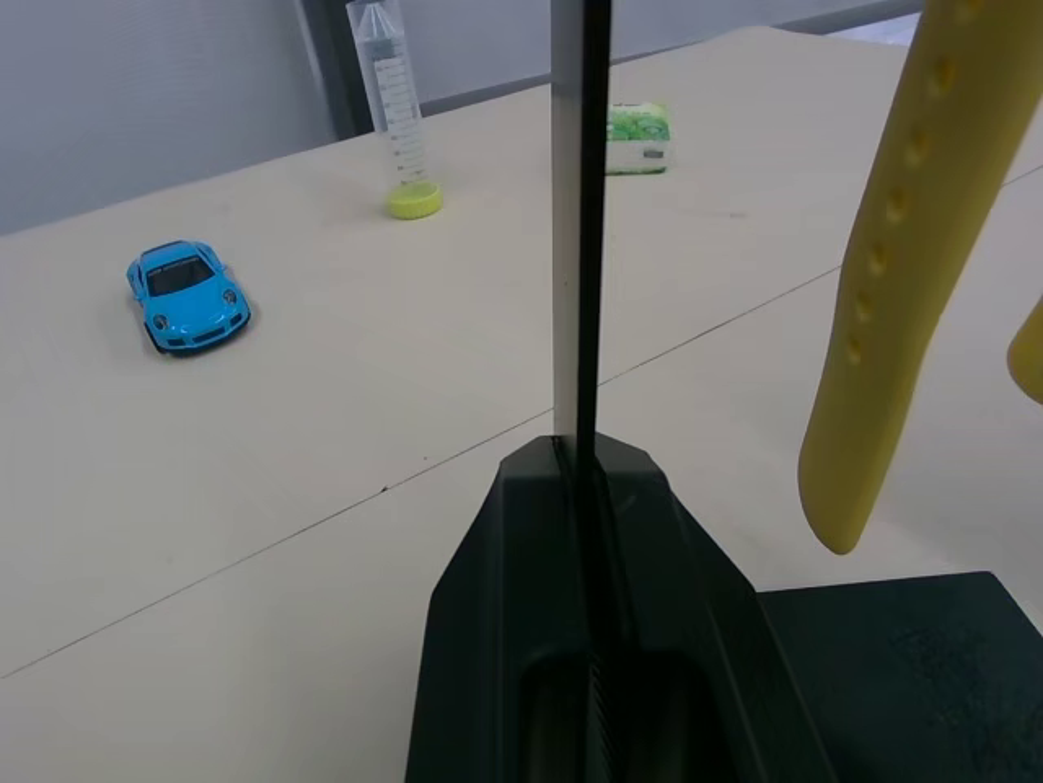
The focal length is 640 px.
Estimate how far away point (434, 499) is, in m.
0.213
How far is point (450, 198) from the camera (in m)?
0.425
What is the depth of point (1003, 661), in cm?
14.4
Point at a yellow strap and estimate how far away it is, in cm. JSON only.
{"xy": [972, 77], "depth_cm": 5.3}
